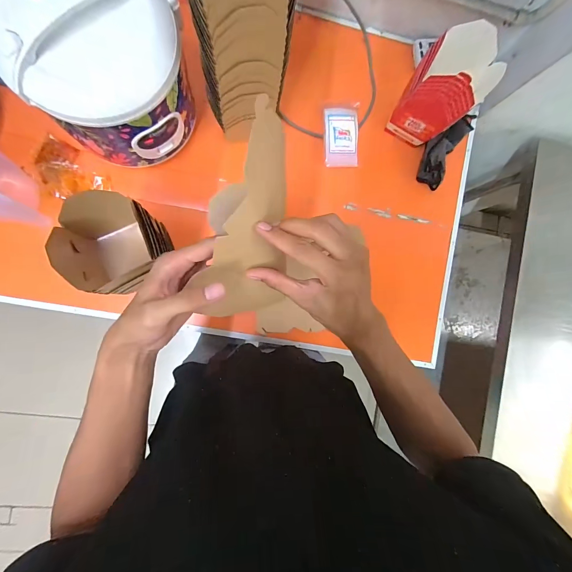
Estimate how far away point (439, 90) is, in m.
0.539
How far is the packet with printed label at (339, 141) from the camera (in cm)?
67.8
